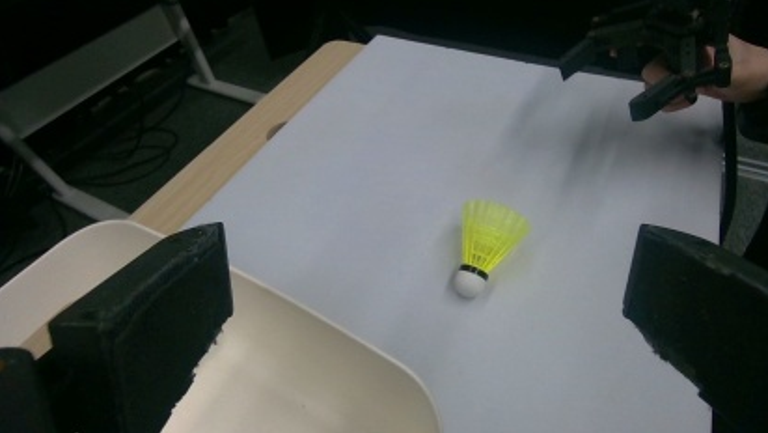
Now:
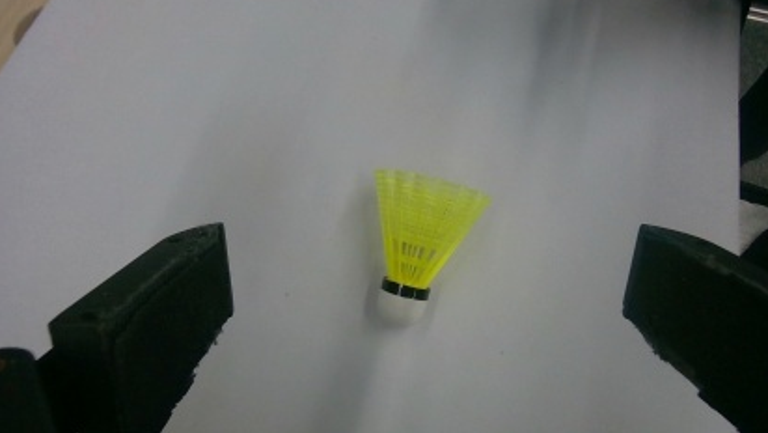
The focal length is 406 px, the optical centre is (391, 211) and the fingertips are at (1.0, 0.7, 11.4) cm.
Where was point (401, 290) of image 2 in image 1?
[471, 269]
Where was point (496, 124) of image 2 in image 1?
[544, 193]
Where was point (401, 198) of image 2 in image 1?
[476, 214]
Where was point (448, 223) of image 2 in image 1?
[503, 231]
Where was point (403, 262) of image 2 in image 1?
[473, 253]
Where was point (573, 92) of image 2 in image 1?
[597, 180]
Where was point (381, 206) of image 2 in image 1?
[464, 222]
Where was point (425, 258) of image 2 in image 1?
[488, 252]
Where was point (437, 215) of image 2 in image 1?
[497, 226]
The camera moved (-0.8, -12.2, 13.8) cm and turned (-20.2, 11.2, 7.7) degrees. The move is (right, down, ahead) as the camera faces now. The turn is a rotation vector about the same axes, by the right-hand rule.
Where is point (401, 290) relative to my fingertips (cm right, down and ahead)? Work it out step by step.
Match in image 1: (471, 269)
Lens distortion: small
Without the rotation = (471, 269) rotated by (20.2, -11.2, -7.7) degrees = (388, 118)
Parallax in y = 118 − 290 = -172 px
Pixels from centre = 118 − 211 = -93 px
Depth = (focal length × move down − pixels from centre × move ahead) ÷ parallax = (406 × (-12.2) − (-93) × 13.8) ÷ (-172) = (-4953.2 − (-1283.4)) ÷ (-172) = -3669.8 ÷ (-172) = 21.3 cm
Right of the camera = (x − centre x) × depth ÷ focal length = (401 − 391) × 21.3 ÷ 406 = 0.5 cm
Down from the camera = (y − centre y) × depth ÷ focal length = (290 − 211) × 21.3 ÷ 406 = 4.1 cm
From the fingertips = (right, down, depth) − fingertips = (0.5, 4.1, 21.3) − (1.0, 0.7, 11.4) = (-0.5, 3.4, 9.9) cm
Between the fingers? no
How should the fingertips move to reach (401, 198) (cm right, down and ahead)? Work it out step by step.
Match in image 1: (476, 214)
Lens distortion: small
Without the rotation = (476, 214) rotated by (20.2, -11.2, -7.7) degrees = (387, 60)
Parallax in y = 60 − 198 = -138 px
Pixels from centre = 60 − 211 = -151 px
Depth = (focal length × move down − pixels from centre × move ahead) ÷ parallax = (406 × (-12.2) − (-151) × 13.8) ÷ (-138) = (-4953.2 − (-2083.8)) ÷ (-138) = -2869.4 ÷ (-138) = 20.8 cm
Right of the camera = (x − centre x) × depth ÷ focal length = (401 − 391) × 20.8 ÷ 406 = 0.5 cm
Down from the camera = (y − centre y) × depth ÷ focal length = (198 − 211) × 20.8 ÷ 406 = -0.7 cm
From the fingertips = (right, down, depth) − fingertips = (0.5, -0.7, 20.8) − (1.0, 0.7, 11.4) = (-0.5, -1.4, 9.4) cm
Between the fingers? no
